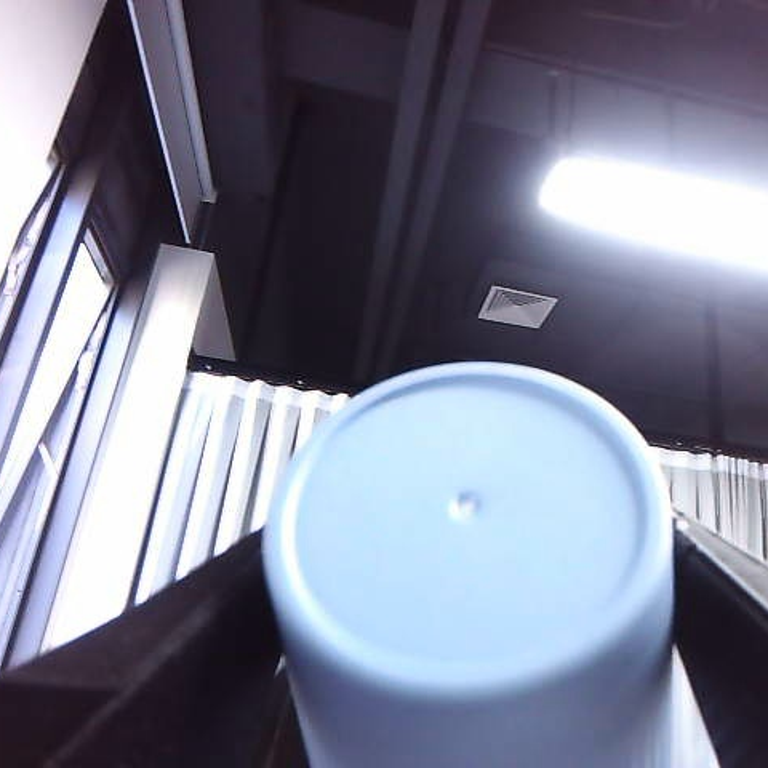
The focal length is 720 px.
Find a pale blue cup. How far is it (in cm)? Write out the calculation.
Location: (466, 530)
Edge pixels: (278, 621), (672, 549)
Span in pixels = √((672 − 278)² + (621 − 549)²) = 401 px
Real span ≈ 5.3 cm
Depth = focal length × real span ÷ span in pixels = 720 × 5.3 ÷ 401 = 9.5 cm
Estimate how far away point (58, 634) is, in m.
2.711
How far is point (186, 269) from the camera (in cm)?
331.1
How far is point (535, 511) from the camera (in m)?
0.103
